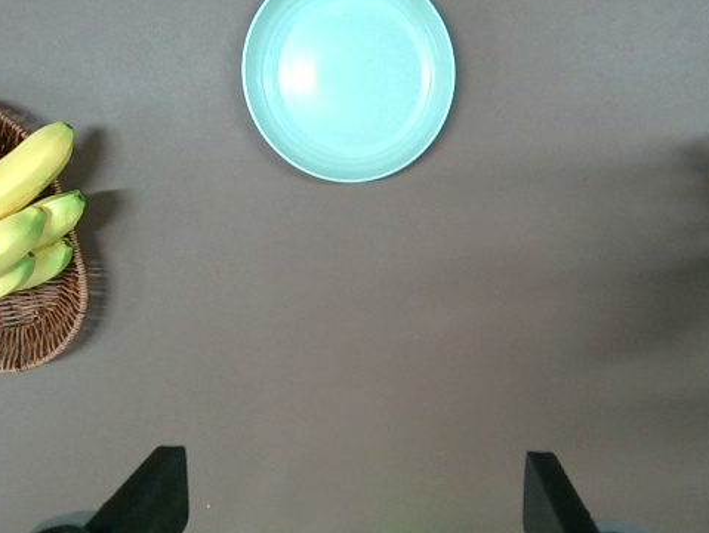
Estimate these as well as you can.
In three-dimensional space, how far apart are the point at [689, 526] and the pale green plate seen at [347, 70] (millimeters)? Answer in JSON.
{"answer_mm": 680}
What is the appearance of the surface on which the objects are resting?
A plain, smooth grey surface
What's the distance to the wicker basket seen at [5, 335] from the camera position (millimeters)? Answer in JSON.
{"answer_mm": 626}
From the point at [432, 381], how far is the wicker basket seen at [5, 335] (millimeters)? Answer in JSON.
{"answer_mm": 460}
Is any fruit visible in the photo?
Yes, bananas are visible at the left side of the photo.
Compute the depth of the pale green plate seen at [347, 70] in camera coordinates. Report lengths in millimeters. Answer in JSON.
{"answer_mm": 553}
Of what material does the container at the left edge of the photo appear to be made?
Wicker
